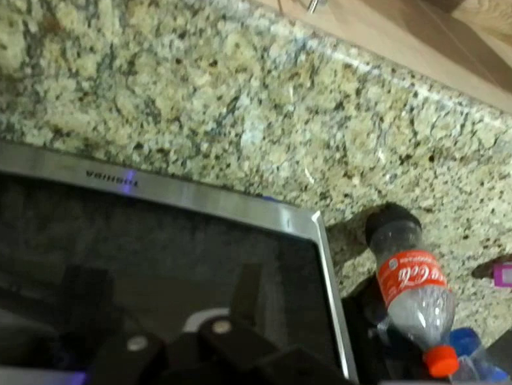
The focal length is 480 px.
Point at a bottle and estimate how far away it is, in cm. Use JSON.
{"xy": [418, 297], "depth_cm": 49.4}
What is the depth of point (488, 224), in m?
0.66
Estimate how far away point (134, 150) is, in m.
0.52
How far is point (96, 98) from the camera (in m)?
0.47
